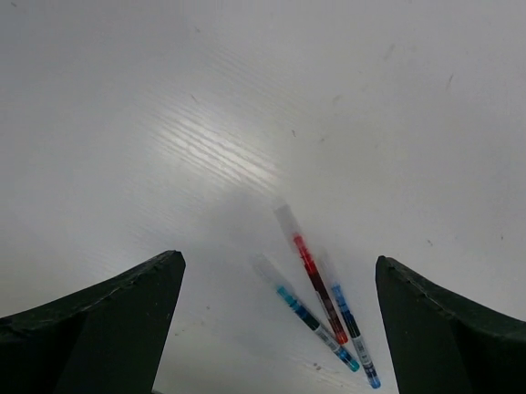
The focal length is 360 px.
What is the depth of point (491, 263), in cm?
35.4
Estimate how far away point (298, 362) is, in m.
0.334
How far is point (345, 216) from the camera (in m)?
0.328
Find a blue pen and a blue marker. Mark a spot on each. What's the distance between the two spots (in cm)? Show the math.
Blue pen: at (329, 273), depth: about 33.0 cm
Blue marker: at (264, 268), depth: about 32.1 cm
Difference in the image plane: about 5.9 cm
Depth difference = 33.0 - 32.1 = 0.9 cm
Total distance = sqrt(difference in the image plane^2 + depth difference^2) = sqrt(5.9^2 + 0.9^2) = 6.0 cm
